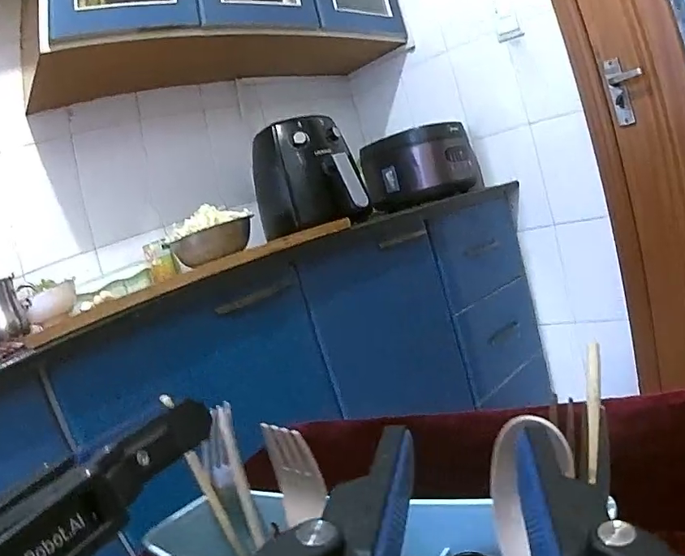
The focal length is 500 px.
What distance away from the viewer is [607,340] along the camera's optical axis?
49.92 inches

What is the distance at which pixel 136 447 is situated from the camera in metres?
0.16

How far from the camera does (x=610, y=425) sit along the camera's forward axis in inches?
13.16

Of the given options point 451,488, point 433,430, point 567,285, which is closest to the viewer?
point 451,488

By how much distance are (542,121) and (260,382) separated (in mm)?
999

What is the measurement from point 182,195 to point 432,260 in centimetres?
68.0

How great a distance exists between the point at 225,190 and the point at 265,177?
0.22m

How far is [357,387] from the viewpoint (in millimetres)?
938

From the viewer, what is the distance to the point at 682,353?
1.10 m

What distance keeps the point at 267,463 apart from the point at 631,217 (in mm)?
1092

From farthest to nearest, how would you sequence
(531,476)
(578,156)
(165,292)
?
(578,156)
(165,292)
(531,476)

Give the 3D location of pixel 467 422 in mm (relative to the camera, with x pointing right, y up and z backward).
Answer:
(113, -133, -433)

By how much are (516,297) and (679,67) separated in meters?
0.78

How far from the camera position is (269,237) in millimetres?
1222

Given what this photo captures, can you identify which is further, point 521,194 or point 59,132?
point 521,194

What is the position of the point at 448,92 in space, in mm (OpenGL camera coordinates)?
(299, 569, -1420)

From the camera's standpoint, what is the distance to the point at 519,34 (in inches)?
47.30

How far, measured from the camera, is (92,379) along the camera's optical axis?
0.63 metres

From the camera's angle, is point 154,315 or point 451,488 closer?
point 451,488

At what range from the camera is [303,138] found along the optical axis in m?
1.13

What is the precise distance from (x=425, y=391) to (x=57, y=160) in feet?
3.42

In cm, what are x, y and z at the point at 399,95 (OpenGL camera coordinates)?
(16.5, 59.8, -154.6)
